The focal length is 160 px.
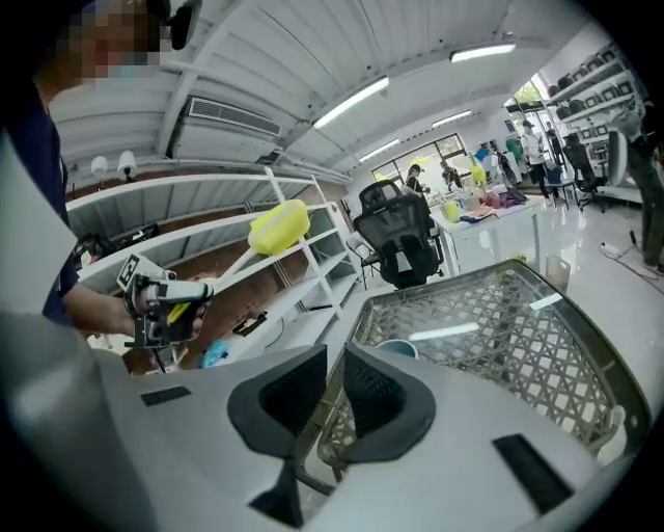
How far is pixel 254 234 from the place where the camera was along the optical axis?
17.2 centimetres

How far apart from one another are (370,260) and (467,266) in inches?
54.92

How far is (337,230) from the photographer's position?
2377mm

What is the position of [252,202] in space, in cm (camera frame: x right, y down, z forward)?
(-103.6, -79.1, 177.0)

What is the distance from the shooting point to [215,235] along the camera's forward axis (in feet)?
3.50

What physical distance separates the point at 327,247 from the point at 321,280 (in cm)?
102.2

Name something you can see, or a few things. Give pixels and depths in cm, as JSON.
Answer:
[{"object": "cup", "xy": [396, 348], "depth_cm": 21.8}]

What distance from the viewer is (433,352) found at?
0.28m

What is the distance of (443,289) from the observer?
44.9cm

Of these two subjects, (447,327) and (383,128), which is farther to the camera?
(383,128)

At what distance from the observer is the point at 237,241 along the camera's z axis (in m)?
1.57

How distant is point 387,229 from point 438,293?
691 mm

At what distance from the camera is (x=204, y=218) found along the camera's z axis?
1.30 metres

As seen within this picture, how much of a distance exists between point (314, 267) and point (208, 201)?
1249mm

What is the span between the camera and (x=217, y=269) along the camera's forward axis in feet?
4.32

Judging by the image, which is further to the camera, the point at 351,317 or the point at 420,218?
the point at 351,317

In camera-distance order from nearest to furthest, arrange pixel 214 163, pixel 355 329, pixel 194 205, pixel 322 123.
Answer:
pixel 355 329
pixel 194 205
pixel 214 163
pixel 322 123

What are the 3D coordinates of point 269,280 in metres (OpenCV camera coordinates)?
(-0.790, 0.186, 1.804)
